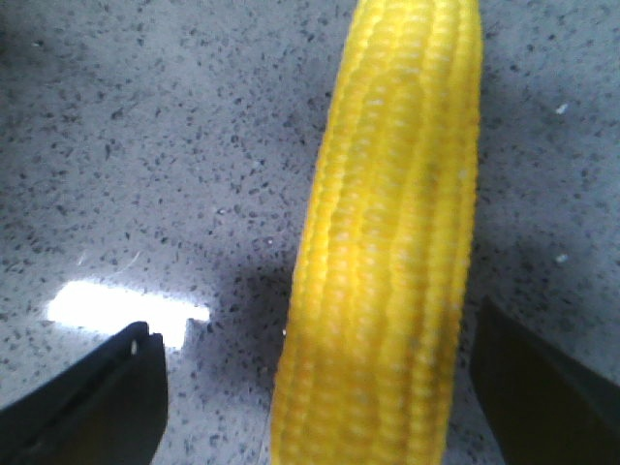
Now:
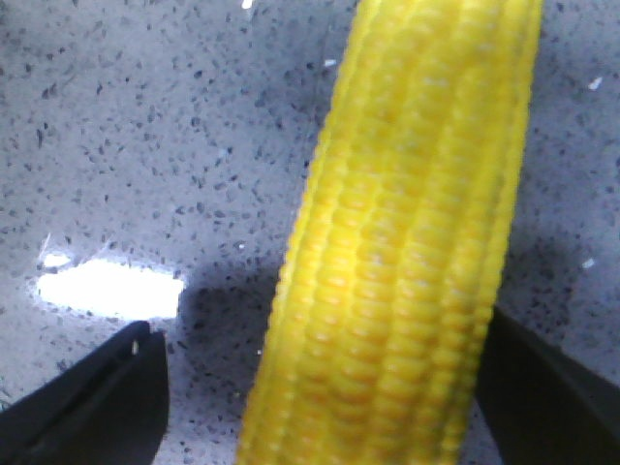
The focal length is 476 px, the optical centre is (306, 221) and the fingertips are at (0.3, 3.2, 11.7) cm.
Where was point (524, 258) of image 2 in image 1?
[507, 252]
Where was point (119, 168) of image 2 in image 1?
[172, 176]
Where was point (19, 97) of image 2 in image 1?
[93, 118]
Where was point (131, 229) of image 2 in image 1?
[180, 226]
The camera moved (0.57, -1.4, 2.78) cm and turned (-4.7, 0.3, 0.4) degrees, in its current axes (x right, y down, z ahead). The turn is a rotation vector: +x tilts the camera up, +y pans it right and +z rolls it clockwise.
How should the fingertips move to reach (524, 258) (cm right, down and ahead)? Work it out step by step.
Same point in image 1: (507, 252)
Lens distortion: small
With the camera's turn undone = (507, 252) rotated by (4.7, -0.3, -0.4) degrees = (504, 211)
Disparity in y = 211 - 258 = -47 px
Pixels from centre = 211 - 221 = -10 px
Depth = (focal length · move down - pixels from centre · move ahead) / disparity = (476 · (-1.4) - (-10) · 2.78) / (-47) = (-666.4 - (-27.8)) / (-47) = -638.6 / (-47) = 13.6 cm
Right of the camera = (x - centre x) · depth / focal length = (524 - 306) · 13.6 / 476 = 6.2 cm
Down from the camera = (y - centre y) · depth / focal length = (258 - 221) · 13.6 / 476 = 1.1 cm
Offset = (right, down, depth) - fingertips = (6.2, 1.1, 13.6) - (0.3, 3.2, 11.7) = (5.9, -2.1, 1.9) cm
Between the fingers? no
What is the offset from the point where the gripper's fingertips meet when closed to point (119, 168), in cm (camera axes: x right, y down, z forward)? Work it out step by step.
Same point in image 1: (172, 176)
Lens distortion: small
With the camera's turn undone = (172, 176) rotated by (4.7, -0.3, -0.4) degrees = (167, 137)
Disparity in x = 167 - 119 = 48 px
Pixels from centre = 167 - 306 = -139 px
Depth = (focal length · move right - pixels from centre · move ahead) / disparity = (476 · 0.57 - (-139) · 2.78) / 48 = (271.32 - (-386.42)) / 48 = 657.74 / 48 = 13.7 cm
Right of the camera = (x - centre x) · depth / focal length = (119 - 306) · 13.7 / 476 = -5.4 cm
Down from the camera = (y - centre y) · depth / focal length = (168 - 221) · 13.7 / 476 = -1.5 cm
Offset = (right, down, depth) - fingertips = (-5.4, -1.5, 13.7) - (0.3, 3.2, 11.7) = (-5.7, -4.7, 2.0) cm
Between the fingers? no
